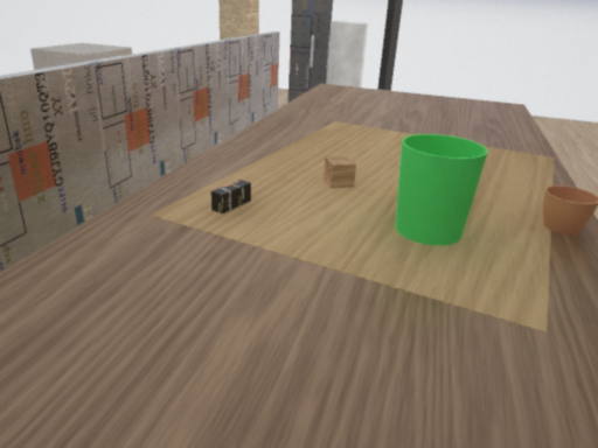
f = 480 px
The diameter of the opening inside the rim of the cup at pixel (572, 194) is 5.5cm.
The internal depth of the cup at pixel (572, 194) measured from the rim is 3.9cm.
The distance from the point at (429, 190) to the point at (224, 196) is 23.5cm.
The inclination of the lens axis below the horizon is 26°.
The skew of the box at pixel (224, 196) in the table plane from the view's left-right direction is 55°.
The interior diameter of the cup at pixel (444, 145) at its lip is 8.6cm.
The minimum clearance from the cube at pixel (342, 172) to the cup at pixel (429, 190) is 10.8cm.
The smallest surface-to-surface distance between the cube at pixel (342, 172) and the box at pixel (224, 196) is 12.2cm.
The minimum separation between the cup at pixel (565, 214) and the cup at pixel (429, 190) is 10.2cm.
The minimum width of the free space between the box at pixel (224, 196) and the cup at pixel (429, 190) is 18.2cm.
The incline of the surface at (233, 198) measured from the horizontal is 90°.
